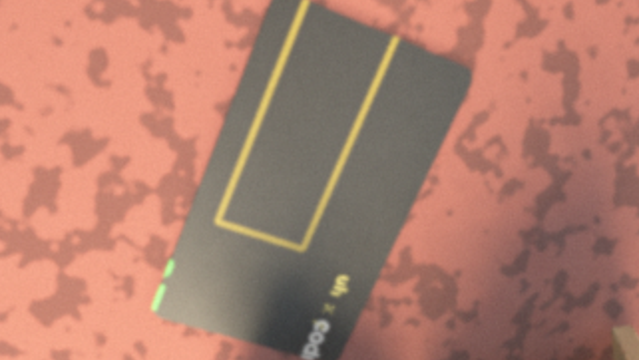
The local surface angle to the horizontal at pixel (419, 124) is 0°.
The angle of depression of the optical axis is 67°.
